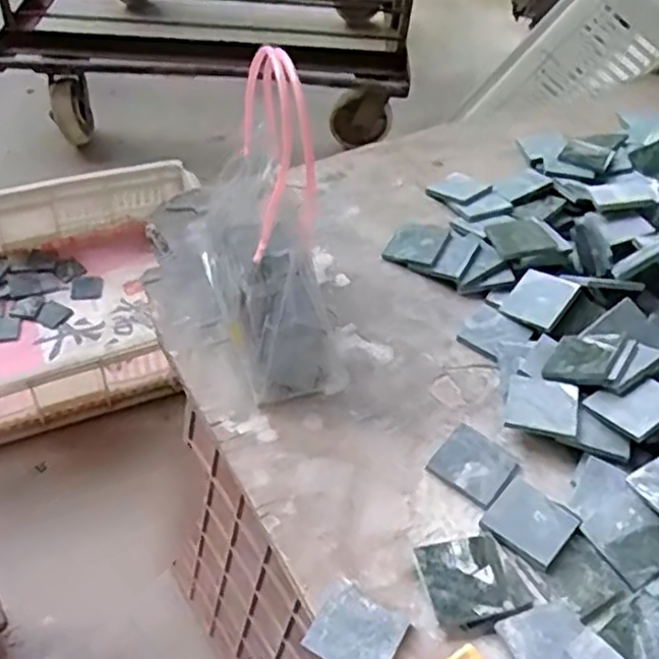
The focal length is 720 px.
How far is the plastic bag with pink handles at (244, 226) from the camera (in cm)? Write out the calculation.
Opposite edges: (259, 48), (305, 396)
Actual span ~ 26.3 cm
Apparent span = sqrt((305 - 259)**2 + (396 - 48)**2) = 351 px
Depth = focal length * actual span / apparent span = 720 * 26.3 / 351 = 53.9 cm
